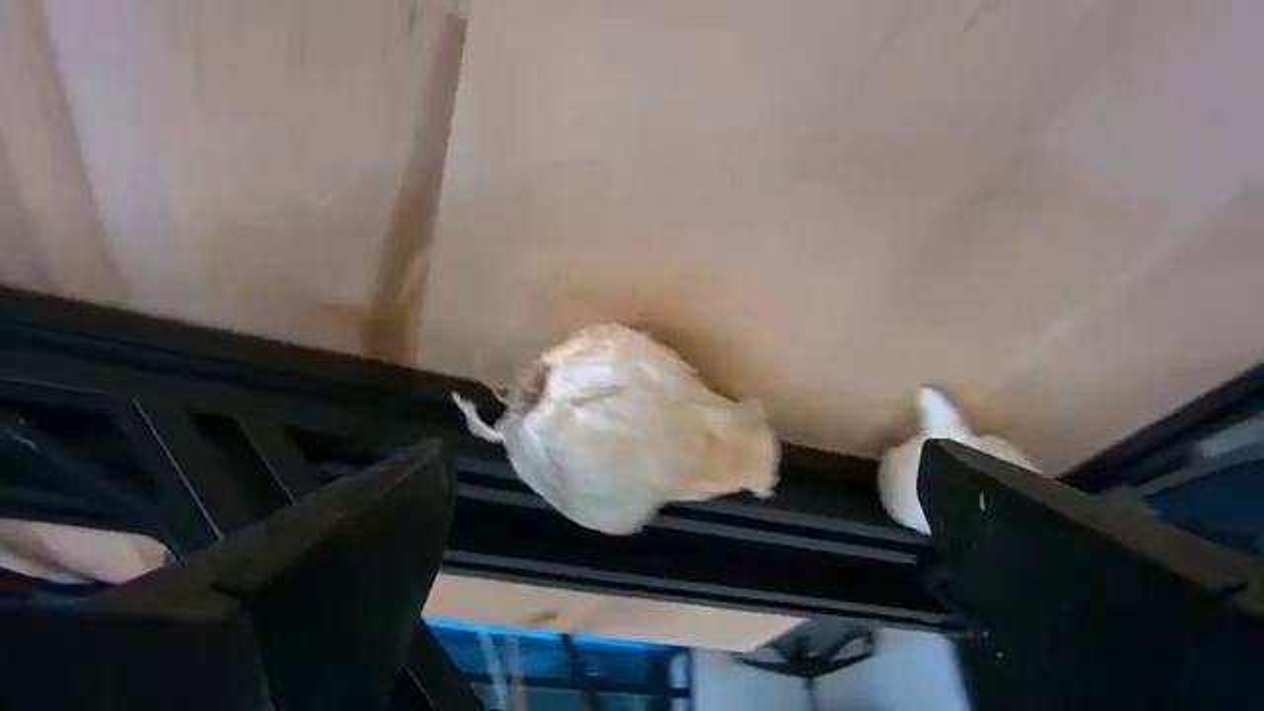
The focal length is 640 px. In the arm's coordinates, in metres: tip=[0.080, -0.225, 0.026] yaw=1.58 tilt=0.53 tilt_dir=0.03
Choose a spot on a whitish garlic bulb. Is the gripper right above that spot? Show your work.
Whitish garlic bulb: at (629, 429)
Going straight down, the gripper lands at: (683, 308)
Offset right in the image ≈ -0.011 m
Offset up in the image ≈ -0.008 m
Image right, in the arm's axes = (cos(yaw), sin(yaw)) = (cos(1.58), sin(1.58)) = (-0.009, 1.000)
Image up, in the arm's axes = (-sin(yaw), cos(yaw)) = (-1.000, -0.009)
Move = offset right × image right + offset up × image up = -0.011 × (-0.009, 1.000) + (-0.008) × (-1.000, -0.009) = (0.008, -0.011) m
New position = tip + move = (0.080, -0.225) + (0.008, -0.011) = (0.088, -0.236) m
Length of the move = √(0.008² + (-0.011)²) = 0.014 m
Lined up (within 0.02 m)? 0.014 < 0.02, so yes
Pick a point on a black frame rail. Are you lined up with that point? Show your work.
Black frame rail: at (237, 376)
Going straight down, the gripper lands at: (683, 308)
Offset right in the image ≈ -0.095 m
Offset up in the image ≈ -0.010 m
Image right, in the arm's axes = (cos(yaw), sin(yaw)) = (cos(1.58), sin(1.58)) = (-0.009, 1.000)
Image up, in the arm's axes = (-sin(yaw), cos(yaw)) = (-1.000, -0.009)
Move = offset right × image right + offset up × image up = -0.095 × (-0.009, 1.000) + (-0.010) × (-1.000, -0.009) = (0.011, -0.095) m
New position = tip + move = (0.080, -0.225) + (0.011, -0.095) = (0.091, -0.320) m
Length of the move = √(0.011² + (-0.095)²) = 0.096 m
Lined up (within 0.02 m)? 0.096 ≥ 0.02, so no
